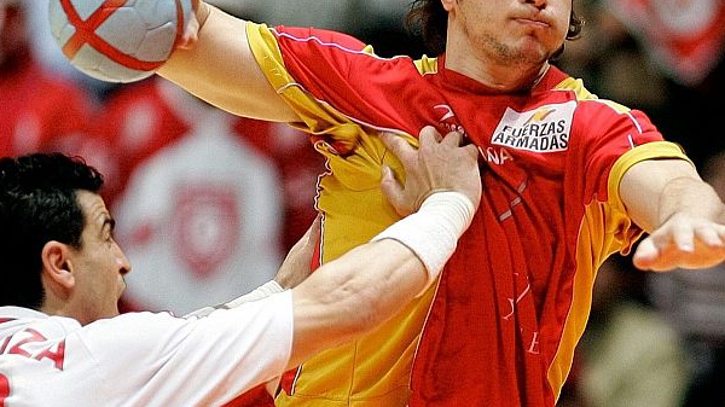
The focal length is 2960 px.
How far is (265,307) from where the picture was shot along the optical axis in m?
8.42

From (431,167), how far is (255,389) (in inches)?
36.2

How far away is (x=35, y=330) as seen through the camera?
8593 mm

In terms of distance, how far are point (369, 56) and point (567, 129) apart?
874 millimetres

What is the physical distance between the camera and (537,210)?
8.59 metres

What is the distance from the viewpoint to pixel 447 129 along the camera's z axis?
887 centimetres

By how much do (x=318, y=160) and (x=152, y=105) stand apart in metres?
1.27

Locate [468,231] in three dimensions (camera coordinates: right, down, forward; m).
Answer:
(0.31, 0.08, 8.64)

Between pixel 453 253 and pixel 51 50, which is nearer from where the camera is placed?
pixel 453 253

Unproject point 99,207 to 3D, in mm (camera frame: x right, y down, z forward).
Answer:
(-822, 11, 9264)

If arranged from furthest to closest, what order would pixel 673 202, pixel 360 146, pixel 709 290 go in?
pixel 709 290 → pixel 360 146 → pixel 673 202

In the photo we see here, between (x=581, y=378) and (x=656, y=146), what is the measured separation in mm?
8893

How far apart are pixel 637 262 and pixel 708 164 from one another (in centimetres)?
1034

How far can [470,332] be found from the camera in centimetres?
852

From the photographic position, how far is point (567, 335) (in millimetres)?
8857

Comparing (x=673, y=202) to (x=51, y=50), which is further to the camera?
(x=51, y=50)

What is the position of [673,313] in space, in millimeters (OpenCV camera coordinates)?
(1808, 639, 17251)

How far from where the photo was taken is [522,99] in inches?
352

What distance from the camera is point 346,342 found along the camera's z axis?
27.6 ft

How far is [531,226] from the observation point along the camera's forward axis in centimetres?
858

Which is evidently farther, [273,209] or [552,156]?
[273,209]

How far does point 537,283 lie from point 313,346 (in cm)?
77

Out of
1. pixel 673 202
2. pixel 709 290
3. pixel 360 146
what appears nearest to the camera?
pixel 673 202
